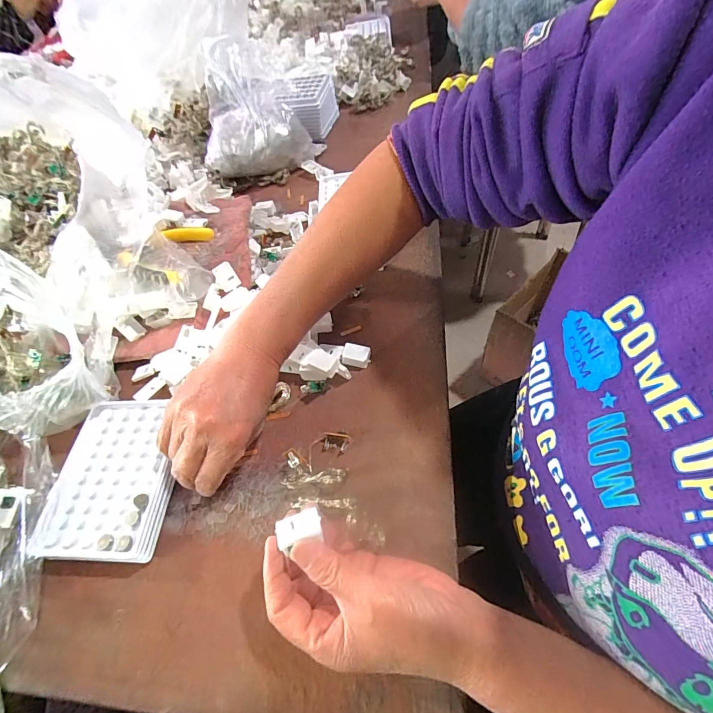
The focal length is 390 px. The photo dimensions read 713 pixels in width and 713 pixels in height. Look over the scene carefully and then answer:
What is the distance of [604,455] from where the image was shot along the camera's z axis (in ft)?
0.682

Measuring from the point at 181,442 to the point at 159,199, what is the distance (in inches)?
14.21

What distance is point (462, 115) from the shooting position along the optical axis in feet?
0.866

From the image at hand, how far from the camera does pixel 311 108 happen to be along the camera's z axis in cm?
60.3

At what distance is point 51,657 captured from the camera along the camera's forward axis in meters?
0.283

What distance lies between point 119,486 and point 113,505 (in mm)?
15

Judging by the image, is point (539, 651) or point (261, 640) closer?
point (539, 651)

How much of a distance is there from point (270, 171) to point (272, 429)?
1.354 feet

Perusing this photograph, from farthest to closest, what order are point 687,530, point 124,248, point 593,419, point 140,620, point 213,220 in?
1. point 213,220
2. point 124,248
3. point 140,620
4. point 593,419
5. point 687,530

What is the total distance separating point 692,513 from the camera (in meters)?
0.163

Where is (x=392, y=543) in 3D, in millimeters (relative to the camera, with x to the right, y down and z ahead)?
(26, 135, 283)

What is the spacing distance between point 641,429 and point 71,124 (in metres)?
0.706

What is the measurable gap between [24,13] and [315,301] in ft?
5.978

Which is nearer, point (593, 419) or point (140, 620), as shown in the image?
point (593, 419)

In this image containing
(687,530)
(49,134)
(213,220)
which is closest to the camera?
(687,530)

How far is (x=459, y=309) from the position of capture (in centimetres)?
143.6

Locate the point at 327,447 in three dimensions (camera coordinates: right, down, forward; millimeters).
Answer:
(-25, 78, 336)

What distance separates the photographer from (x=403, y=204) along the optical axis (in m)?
0.310

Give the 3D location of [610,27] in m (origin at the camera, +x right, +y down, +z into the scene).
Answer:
(0.122, -0.158, 0.189)

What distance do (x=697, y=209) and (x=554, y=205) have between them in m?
0.097

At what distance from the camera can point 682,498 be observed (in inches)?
6.69

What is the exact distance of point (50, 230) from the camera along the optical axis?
0.442 meters

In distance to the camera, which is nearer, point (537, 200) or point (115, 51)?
point (537, 200)
